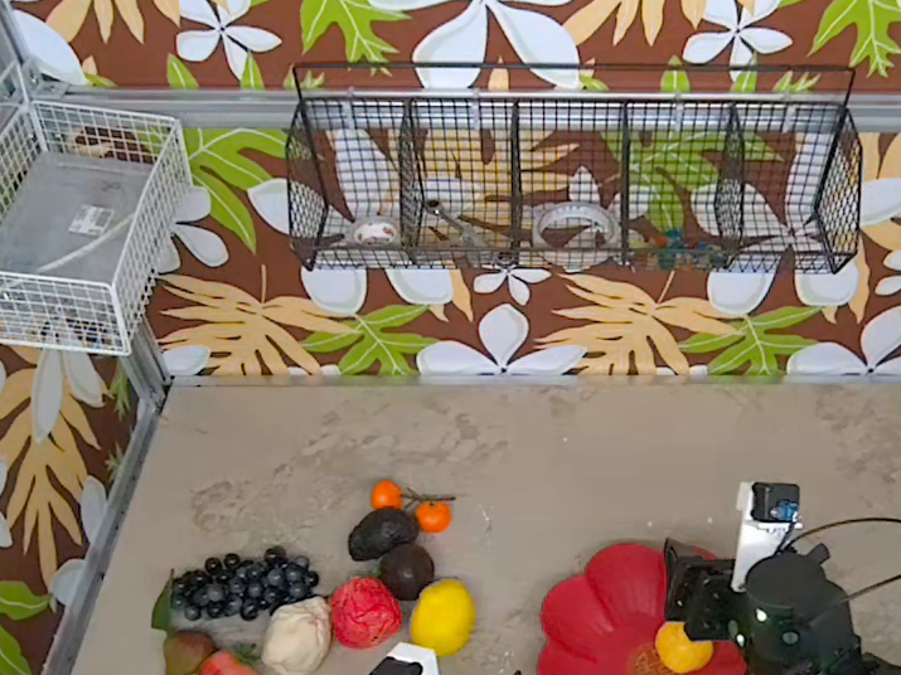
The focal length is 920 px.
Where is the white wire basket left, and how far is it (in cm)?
(53, 224), 86.9 cm
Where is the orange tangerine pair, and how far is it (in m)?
(434, 513), 1.058 m
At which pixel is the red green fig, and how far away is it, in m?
(185, 649), 0.935 m
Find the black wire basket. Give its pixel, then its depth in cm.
(760, 163), 98.1 cm
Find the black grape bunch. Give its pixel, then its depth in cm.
(227, 586), 97.4 cm
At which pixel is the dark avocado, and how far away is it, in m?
(372, 533), 1.021 m
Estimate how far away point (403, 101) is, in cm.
91.7
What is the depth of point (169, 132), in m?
0.913
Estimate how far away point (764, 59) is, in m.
0.923
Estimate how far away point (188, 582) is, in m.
0.987
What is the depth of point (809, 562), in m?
0.664
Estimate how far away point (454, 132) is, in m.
0.947
